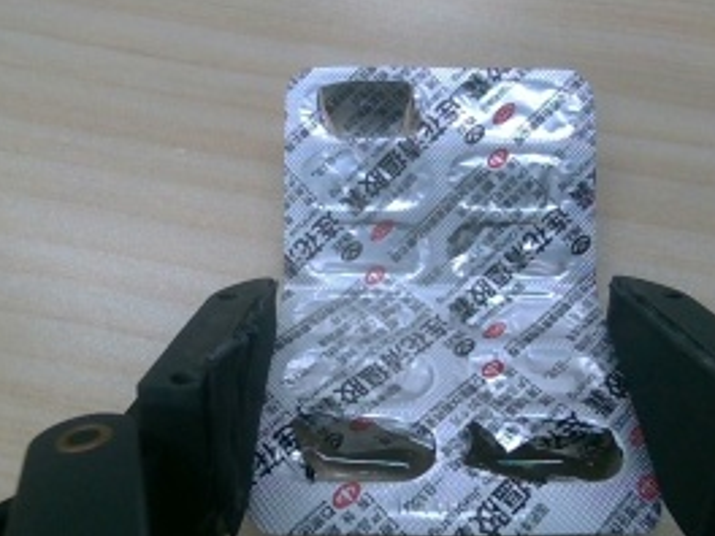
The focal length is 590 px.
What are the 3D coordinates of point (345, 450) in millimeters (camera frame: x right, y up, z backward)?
(-2, -25, -79)

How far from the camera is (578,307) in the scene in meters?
0.084

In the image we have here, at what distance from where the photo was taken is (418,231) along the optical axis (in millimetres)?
89

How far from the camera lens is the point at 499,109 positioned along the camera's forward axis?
91 mm

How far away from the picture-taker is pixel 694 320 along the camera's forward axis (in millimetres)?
71

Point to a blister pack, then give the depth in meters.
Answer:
(437, 293), 0.086 meters

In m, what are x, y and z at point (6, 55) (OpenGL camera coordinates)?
(-0.081, 0.049, -0.140)

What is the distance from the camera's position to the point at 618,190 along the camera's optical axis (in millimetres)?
121

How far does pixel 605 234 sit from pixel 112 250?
0.329ft

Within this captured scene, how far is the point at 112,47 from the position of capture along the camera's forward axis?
0.140 m

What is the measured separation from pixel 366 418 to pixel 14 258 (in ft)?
0.278

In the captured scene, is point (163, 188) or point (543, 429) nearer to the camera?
point (543, 429)

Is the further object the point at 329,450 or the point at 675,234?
the point at 675,234

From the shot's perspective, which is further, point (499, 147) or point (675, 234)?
point (675, 234)

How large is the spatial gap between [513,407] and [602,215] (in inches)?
2.29

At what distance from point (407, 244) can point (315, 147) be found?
21mm

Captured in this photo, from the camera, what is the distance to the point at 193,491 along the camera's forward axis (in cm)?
6.4

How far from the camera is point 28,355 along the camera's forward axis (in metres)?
0.114
